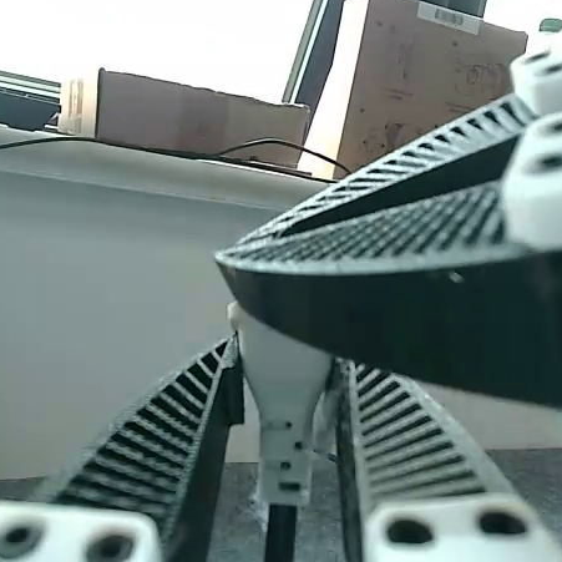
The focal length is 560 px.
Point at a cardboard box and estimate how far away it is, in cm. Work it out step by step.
Location: (120, 107)
Endpoints: (176, 150), (187, 86)
Size in the image = √((187 − 176)² + (150 − 86)²) = 65 px
Physical size ≈ 5.0 cm
Distance = focal length × physical size ÷ size in the image = 560 × 5.0 ÷ 65 = 43.1 cm
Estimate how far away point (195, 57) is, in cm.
101.9
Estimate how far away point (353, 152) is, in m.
0.559
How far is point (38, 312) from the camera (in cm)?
41.9
